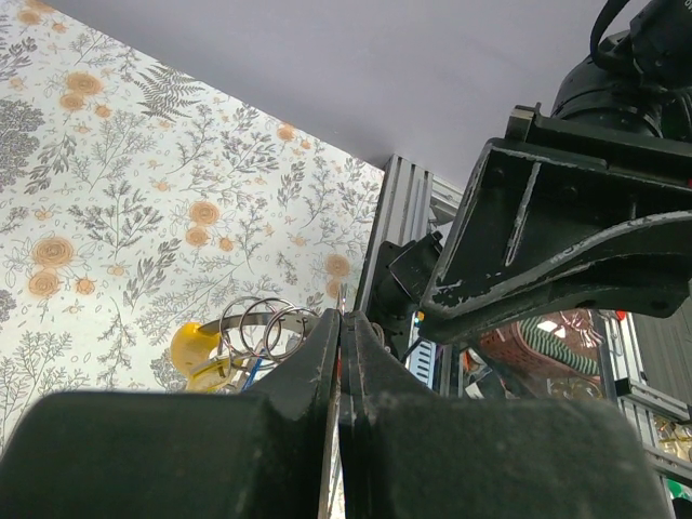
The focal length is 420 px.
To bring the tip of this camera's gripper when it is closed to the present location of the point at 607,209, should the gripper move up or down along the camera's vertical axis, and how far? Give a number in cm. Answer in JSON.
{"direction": "up", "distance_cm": 4.2}

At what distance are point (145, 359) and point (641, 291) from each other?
0.461 meters

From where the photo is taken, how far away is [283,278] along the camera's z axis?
1.913 feet

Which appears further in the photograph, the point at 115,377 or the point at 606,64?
the point at 115,377

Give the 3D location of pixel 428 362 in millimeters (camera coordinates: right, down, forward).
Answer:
(116, 142, 612)

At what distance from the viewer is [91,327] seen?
0.456 meters

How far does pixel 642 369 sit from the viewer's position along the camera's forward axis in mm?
809

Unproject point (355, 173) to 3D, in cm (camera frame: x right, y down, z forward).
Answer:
(1.1, -16.2, 74.3)

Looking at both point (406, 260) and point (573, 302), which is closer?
point (573, 302)

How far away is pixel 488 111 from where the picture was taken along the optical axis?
70.6 cm

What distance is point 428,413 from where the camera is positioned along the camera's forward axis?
3.2 cm

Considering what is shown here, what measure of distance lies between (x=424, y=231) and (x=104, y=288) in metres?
0.498

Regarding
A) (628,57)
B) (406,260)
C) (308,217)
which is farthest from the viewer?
(308,217)

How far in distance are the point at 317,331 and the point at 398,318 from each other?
49.7 cm

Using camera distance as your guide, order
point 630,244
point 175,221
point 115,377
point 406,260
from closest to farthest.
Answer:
point 630,244 → point 115,377 → point 406,260 → point 175,221

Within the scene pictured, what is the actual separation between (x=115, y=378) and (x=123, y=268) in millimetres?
132

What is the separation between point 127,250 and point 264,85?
39.5 cm

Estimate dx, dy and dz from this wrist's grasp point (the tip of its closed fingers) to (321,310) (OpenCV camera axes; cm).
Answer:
(-3.4, 4.5, 43.4)

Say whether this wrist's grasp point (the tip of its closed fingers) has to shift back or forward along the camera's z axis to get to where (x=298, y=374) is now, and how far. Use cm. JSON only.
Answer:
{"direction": "back", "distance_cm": 6.3}

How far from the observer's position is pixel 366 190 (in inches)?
28.81

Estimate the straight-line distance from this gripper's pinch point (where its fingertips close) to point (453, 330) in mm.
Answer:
47

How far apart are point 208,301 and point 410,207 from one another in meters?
0.398

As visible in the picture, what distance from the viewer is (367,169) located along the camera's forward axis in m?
0.760

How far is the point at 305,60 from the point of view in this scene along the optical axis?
0.688 metres

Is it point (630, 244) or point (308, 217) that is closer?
point (630, 244)

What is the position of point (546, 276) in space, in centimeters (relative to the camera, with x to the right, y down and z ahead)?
(7.5, 0.4, 16.0)

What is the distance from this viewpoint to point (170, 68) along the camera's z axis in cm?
68.4
